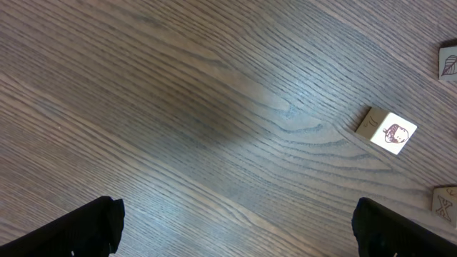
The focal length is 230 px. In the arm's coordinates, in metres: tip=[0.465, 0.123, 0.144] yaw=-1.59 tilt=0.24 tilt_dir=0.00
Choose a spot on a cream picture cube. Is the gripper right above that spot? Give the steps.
Cream picture cube: pixel (445, 193)
Going straight down, the gripper lands at: (229, 131)
Gap right in the picture ≈ 0.227 m
Gap up in the picture ≈ -0.061 m
Picture right, in the arm's axes = (cos(yaw), sin(yaw)) = (cos(-1.59), sin(-1.59)) = (-0.019, -1.000)
Picture up, in the arm's axes = (-sin(yaw), cos(yaw)) = (1.000, -0.019)
Move = gap right · picture right + gap up · picture up = 0.227 · (-0.019, -1.000) + (-0.061) · (1.000, -0.019) = (-0.065, -0.226) m
Goal = tip + move = (0.465, 0.123) + (-0.065, -0.226) = (0.400, -0.103) m
Length of the move = √((-0.065)² + (-0.226)²) = 0.235 m
Lined up (within 0.02 m)? 0.235 ≥ 0.02, so no
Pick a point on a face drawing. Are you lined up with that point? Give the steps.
Face drawing: pixel (397, 135)
Going straight down, the gripper lands at: (229, 131)
Gap right in the picture ≈ 0.151 m
Gap up in the picture ≈ 0.006 m
Picture right, in the arm's axes = (cos(yaw), sin(yaw)) = (cos(-1.59), sin(-1.59)) = (-0.019, -1.000)
Picture up, in the arm's axes = (-sin(yaw), cos(yaw)) = (1.000, -0.019)
Move = gap right · picture right + gap up · picture up = 0.151 · (-0.019, -1.000) + 0.006 · (1.000, -0.019) = (0.003, -0.151) m
Goal = tip + move = (0.465, 0.123) + (0.003, -0.151) = (0.468, -0.028) m
Length of the move = √(0.003² + (-0.151)²) = 0.151 m
Lined up (within 0.02 m)? 0.151 ≥ 0.02, so no
